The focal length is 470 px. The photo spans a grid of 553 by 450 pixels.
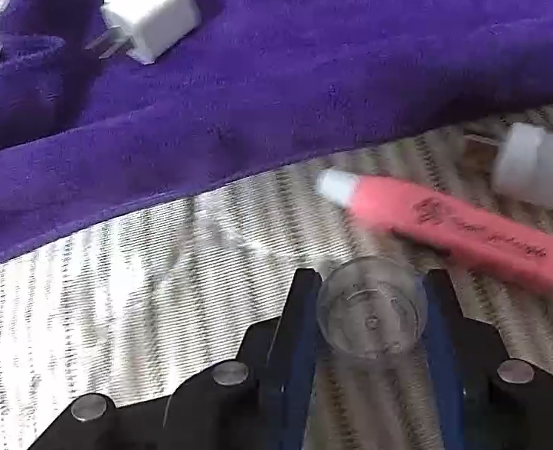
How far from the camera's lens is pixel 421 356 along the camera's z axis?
0.12m

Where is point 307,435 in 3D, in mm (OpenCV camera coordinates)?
(6, 55, 115)

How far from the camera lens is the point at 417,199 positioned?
12.8 centimetres

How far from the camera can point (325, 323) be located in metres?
0.13

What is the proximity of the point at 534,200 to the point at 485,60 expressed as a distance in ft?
0.15

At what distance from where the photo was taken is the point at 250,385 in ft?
0.26

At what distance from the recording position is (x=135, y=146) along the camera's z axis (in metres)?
0.13

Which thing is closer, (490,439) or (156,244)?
(490,439)

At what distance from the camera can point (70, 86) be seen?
6.88 inches

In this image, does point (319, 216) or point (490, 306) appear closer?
point (490, 306)

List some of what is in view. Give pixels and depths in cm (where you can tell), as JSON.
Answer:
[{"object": "pink tube", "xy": [470, 238], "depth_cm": 12.0}, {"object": "white charger plug", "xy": [152, 15], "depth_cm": 16.9}, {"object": "purple towel", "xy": [302, 31], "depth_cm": 17.9}, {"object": "small clear plastic cup", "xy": [372, 312]}, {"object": "small white plug", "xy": [535, 161], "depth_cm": 11.6}]

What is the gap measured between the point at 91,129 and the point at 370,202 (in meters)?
0.08

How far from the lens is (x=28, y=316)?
0.478ft

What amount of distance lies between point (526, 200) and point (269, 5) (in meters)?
0.14

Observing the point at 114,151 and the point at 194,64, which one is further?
the point at 194,64

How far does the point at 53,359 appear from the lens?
137mm

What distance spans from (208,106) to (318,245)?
5.1 centimetres

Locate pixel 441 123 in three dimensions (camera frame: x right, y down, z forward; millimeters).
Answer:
(53, -32, 142)
